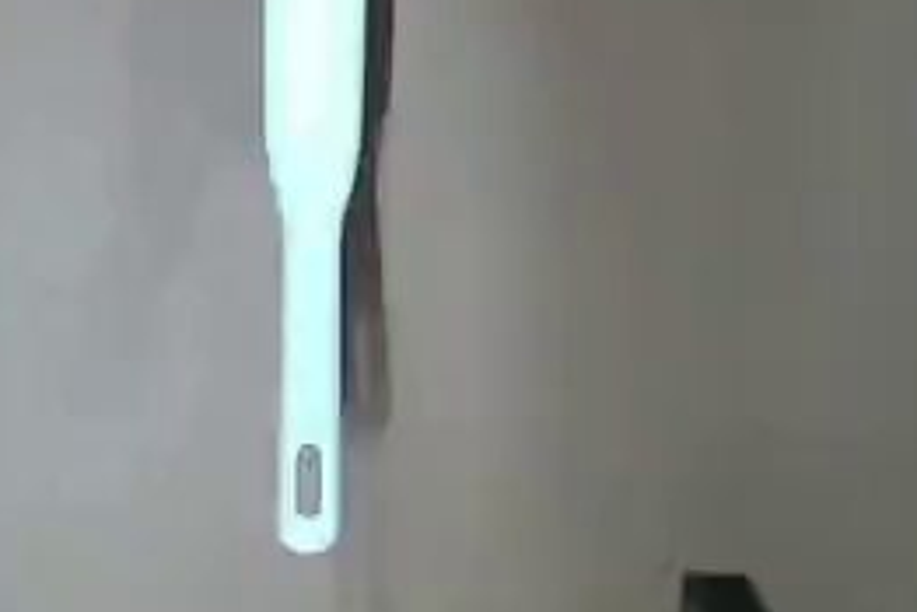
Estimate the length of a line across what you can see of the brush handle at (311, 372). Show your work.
Physical size ≈ 12.6 cm
Edges: (311, 225), (311, 550)
Apparent size = 550 - 225 = 325 px
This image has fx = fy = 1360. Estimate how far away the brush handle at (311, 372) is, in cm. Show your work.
Distance = focal length × physical size / apparent size = 1360 × 12.6 / 325 = 52.7 cm
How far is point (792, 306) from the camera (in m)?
0.594
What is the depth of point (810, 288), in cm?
59.2
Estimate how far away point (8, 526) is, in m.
0.614
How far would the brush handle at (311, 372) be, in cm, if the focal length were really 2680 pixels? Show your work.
Distance = focal length × physical size / apparent size = 2680 × 12.6 / 325 = 103.9 cm
